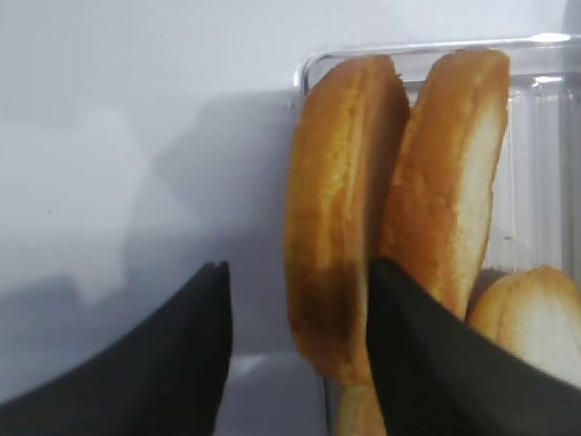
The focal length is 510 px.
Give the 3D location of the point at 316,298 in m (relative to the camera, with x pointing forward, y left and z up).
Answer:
(0.128, -0.006, -0.020)

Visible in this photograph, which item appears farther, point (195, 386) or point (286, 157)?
point (286, 157)

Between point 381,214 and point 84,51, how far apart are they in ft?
0.436

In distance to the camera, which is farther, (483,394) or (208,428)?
(208,428)

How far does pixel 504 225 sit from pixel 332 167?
126 millimetres

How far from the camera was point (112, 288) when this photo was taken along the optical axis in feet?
0.678

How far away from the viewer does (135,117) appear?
0.199m

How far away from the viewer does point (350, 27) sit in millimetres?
202

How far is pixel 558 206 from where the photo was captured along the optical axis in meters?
0.221

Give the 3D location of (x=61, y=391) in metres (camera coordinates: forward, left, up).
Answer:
(0.067, 0.029, -0.022)

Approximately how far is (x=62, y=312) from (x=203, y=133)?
90 millimetres

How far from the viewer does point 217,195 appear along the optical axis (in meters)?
0.206

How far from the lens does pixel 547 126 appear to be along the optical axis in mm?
215

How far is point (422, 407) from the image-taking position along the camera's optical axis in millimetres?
80

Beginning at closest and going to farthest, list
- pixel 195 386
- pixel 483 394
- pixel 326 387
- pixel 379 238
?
pixel 483 394
pixel 195 386
pixel 379 238
pixel 326 387

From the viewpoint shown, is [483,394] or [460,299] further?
[460,299]

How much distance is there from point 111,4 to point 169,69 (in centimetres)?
3.1

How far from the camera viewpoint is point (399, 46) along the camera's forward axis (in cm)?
20.5

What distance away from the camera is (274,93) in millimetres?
203

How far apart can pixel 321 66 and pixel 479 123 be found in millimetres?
84

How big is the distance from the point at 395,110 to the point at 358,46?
7.0 cm

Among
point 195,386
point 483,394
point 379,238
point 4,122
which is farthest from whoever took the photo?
point 4,122

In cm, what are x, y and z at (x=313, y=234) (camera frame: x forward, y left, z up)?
(12.5, -0.6, -0.4)
